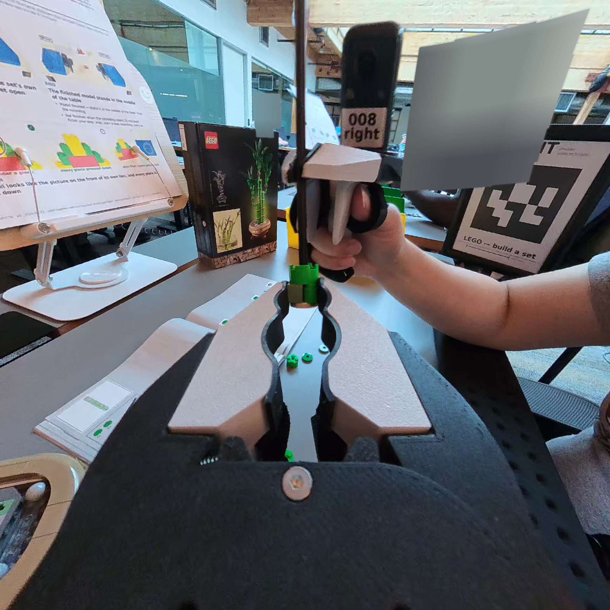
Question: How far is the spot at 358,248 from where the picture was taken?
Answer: The camera is 0.232 meters from the spot at 358,248.

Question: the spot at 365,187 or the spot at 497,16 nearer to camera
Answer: The spot at 365,187 is nearer the lens.

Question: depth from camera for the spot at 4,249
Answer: The camera is 0.286 meters from the spot at 4,249.

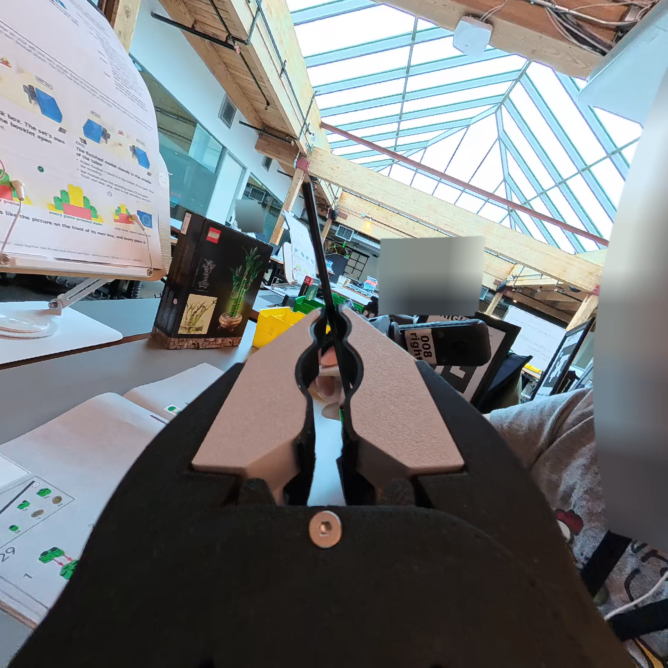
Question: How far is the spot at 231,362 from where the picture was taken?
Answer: The camera is 0.615 meters from the spot at 231,362.

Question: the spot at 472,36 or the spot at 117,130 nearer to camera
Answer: The spot at 117,130 is nearer the lens.

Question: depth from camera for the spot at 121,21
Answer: The camera is 2.220 meters from the spot at 121,21.

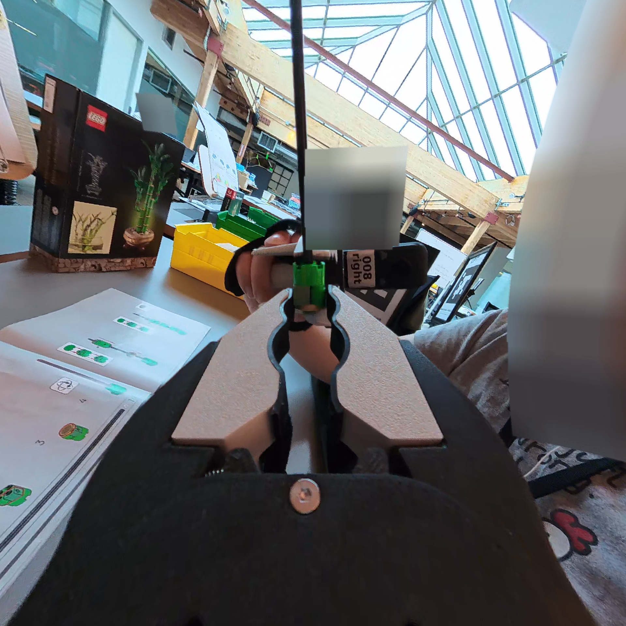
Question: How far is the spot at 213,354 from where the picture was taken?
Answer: The camera is 0.089 meters from the spot at 213,354.

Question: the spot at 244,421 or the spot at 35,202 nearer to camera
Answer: The spot at 244,421 is nearer the lens.

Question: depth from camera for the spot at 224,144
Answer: The camera is 1.497 meters from the spot at 224,144.

